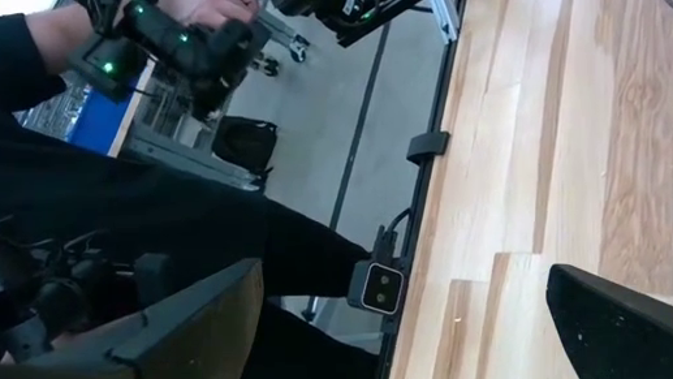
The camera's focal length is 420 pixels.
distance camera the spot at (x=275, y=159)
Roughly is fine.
It's 123 inches away.
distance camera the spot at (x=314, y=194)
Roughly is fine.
It's 96 inches away.
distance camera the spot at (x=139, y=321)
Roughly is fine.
It's 3 inches away.
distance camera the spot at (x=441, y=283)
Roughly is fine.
It's 15 inches away.
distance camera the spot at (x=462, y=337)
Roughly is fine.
It's 14 inches away.
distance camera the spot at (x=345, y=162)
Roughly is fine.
It's 90 inches away.
